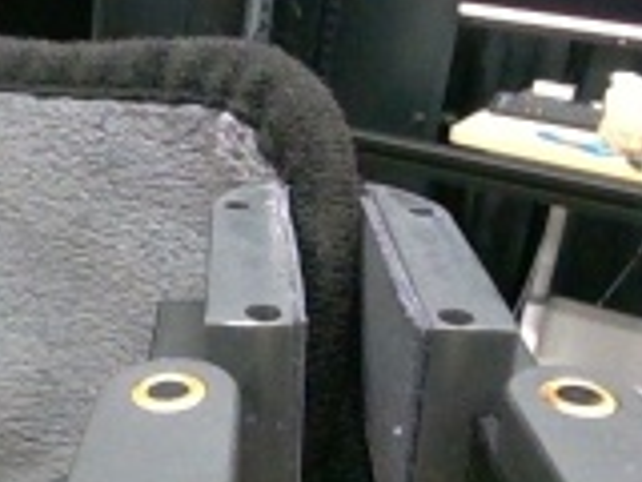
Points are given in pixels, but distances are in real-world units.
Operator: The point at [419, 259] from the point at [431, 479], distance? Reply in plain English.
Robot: About 2 cm, straight-line.
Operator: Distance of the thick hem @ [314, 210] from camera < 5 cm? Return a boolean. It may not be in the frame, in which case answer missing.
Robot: False
